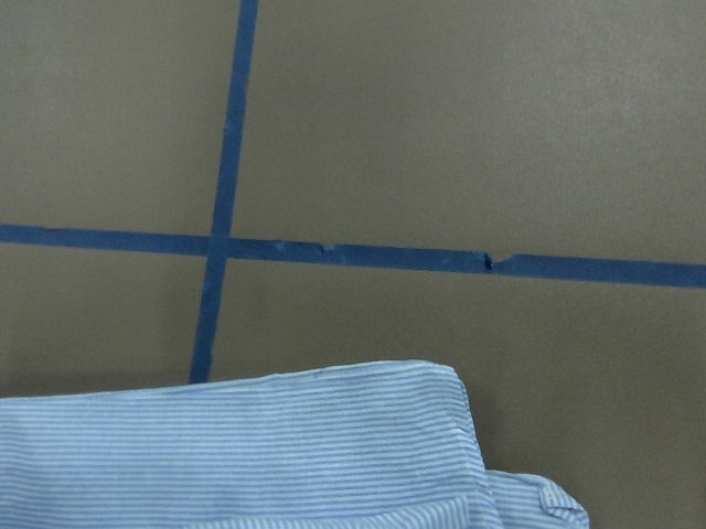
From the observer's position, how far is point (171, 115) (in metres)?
0.264

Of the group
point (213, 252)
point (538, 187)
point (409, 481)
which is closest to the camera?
point (409, 481)

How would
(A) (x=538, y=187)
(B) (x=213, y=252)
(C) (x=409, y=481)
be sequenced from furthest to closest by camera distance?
(B) (x=213, y=252) → (A) (x=538, y=187) → (C) (x=409, y=481)

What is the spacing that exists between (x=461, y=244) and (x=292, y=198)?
0.270 feet

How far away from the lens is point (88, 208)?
262 mm

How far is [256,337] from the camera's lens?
0.769 ft

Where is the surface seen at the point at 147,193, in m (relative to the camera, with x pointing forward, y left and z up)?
(0.258, 0.105, 0.035)

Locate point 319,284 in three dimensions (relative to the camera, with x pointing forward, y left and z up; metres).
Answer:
(0.234, 0.016, -0.010)

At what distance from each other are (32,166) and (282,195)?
142mm

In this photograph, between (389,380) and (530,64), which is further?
(530,64)

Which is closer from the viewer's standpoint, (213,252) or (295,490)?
(295,490)

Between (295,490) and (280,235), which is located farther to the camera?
(280,235)

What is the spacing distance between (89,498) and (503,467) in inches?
6.76

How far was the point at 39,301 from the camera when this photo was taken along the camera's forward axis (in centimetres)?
25.8

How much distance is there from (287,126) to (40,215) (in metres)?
0.139

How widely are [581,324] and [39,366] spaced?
0.833ft

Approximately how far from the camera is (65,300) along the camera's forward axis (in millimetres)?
255

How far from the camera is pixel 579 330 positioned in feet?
0.690

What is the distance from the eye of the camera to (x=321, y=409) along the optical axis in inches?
8.23

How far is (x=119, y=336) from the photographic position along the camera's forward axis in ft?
0.808

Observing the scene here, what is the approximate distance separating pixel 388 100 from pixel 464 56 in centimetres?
4.1

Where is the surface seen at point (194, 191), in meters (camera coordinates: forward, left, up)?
(0.254, 0.079, 0.036)

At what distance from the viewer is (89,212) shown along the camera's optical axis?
262 millimetres
